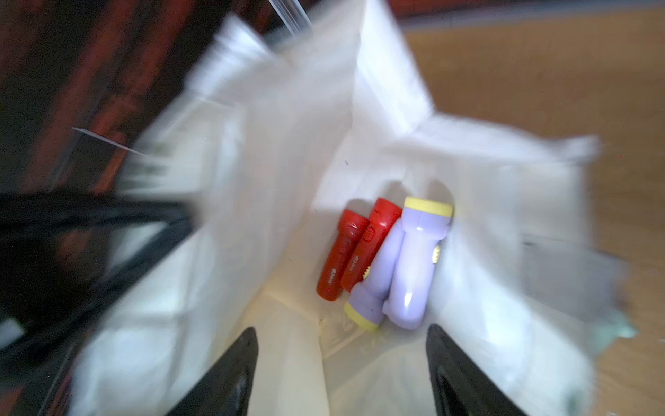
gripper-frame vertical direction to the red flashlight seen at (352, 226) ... Down.
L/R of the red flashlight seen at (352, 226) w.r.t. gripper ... Right.
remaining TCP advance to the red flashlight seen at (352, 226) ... 21 centimetres.
